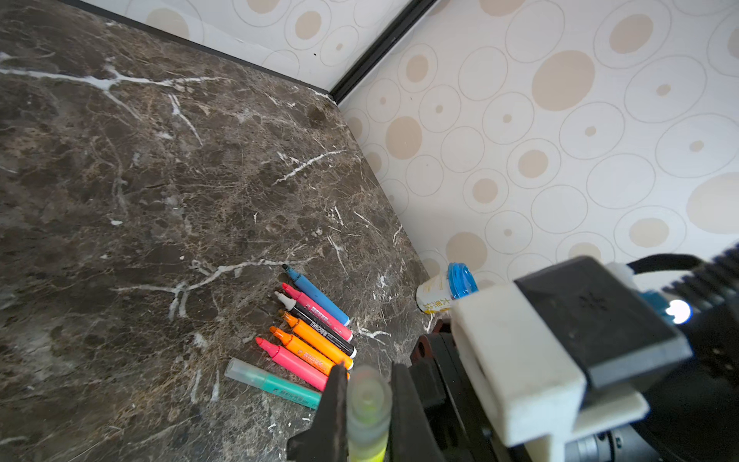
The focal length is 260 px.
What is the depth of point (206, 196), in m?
0.300
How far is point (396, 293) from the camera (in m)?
0.521
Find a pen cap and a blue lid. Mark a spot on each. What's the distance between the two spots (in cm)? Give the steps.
Pen cap: at (244, 372), depth ≈ 24.2 cm
Blue lid: at (463, 286), depth ≈ 51.5 cm
Offset across the image ≈ 30.7 cm
Depth offset = 51.5 - 24.2 = 27.3 cm
Straight-line distance = sqrt(offset across the image^2 + depth offset^2) = sqrt(30.7^2 + 27.3^2) = 41.1 cm
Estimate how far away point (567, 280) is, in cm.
7.6
